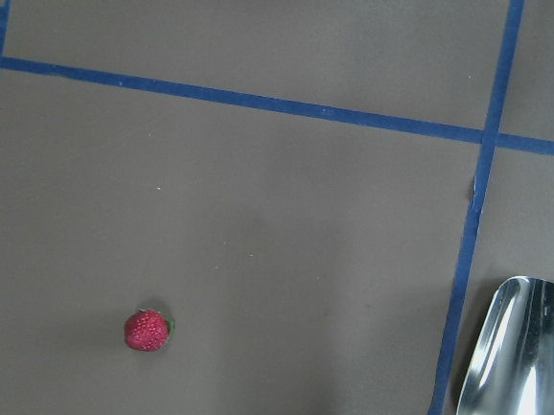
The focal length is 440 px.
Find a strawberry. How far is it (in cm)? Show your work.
Position in the image: (148, 330)
Endpoints: (126, 320), (166, 340)
Span in pixels = √((166 − 126)² + (340 − 320)²) = 45 px
Actual span ≈ 3.2 cm
Depth = focal length × actual span / span in pixels = 440 × 3.2 / 45 = 31.3 cm
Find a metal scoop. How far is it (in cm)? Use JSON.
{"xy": [533, 403], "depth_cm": 30.2}
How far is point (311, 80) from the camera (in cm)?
33.2
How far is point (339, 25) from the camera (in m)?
0.329
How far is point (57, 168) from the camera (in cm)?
35.6
